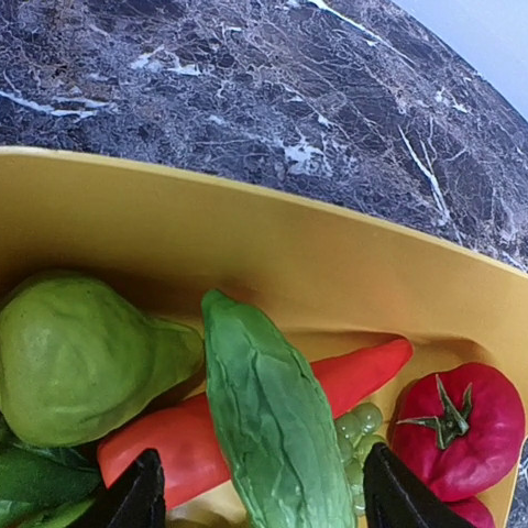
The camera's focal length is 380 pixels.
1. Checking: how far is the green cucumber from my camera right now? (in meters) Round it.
Approximately 0.11 m
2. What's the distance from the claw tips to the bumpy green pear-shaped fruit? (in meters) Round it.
Approximately 0.06 m
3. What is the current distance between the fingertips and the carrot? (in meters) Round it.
Approximately 0.10 m
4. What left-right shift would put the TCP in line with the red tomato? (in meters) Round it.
Right by 0.09 m
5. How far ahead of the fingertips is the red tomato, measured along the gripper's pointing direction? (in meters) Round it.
Approximately 0.05 m
